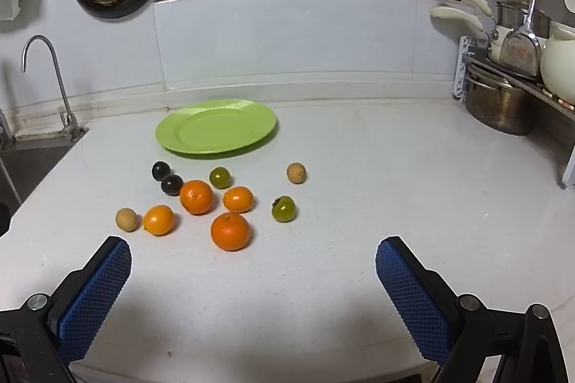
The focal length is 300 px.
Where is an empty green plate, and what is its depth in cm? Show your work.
Pixel: (215, 126)
Edge pixels: (155, 138), (277, 118)
Apparent span = √((277 - 155)² + (138 - 118)²) = 124 px
Real span ≈ 21.8 cm
Depth = focal length × real span / apparent span = 300 × 21.8 / 124 = 52.7 cm
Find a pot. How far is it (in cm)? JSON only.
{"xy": [495, 105], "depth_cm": 45.9}
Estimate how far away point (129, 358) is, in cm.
18.8
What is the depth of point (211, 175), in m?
0.385
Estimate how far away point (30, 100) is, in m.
0.658
